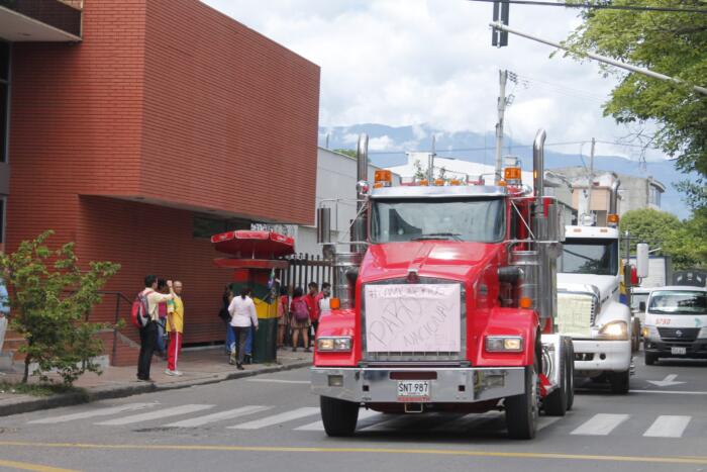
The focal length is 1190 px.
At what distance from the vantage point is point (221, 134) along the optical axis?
29.8 meters

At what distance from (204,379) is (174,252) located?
736 cm

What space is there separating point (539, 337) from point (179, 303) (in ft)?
33.9

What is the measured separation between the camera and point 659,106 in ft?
92.8

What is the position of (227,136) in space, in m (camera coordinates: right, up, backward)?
(-3.18, 2.50, -30.14)

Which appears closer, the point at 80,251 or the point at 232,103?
the point at 80,251

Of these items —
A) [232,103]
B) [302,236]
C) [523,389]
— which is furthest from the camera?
[302,236]

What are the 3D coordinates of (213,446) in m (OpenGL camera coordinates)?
(-1.54, -2.31, -13.13)

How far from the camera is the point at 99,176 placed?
1014 inches

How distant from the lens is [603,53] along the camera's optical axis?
2955 centimetres

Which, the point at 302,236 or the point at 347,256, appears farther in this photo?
the point at 302,236

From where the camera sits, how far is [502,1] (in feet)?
67.5

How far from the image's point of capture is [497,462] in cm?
1169

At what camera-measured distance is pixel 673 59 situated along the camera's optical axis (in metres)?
28.3

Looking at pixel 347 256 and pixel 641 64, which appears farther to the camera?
pixel 641 64

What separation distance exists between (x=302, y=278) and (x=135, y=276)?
12.8 meters

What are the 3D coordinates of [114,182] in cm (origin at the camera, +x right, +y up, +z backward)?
(-515, 115, -2572)

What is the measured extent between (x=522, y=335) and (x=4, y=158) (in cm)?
1624

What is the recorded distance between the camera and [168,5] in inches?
1065

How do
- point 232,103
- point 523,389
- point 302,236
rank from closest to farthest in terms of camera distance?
point 523,389
point 232,103
point 302,236

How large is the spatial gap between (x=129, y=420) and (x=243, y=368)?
33.6 feet

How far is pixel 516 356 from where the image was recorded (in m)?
13.2

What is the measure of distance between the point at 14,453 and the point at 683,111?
19750mm
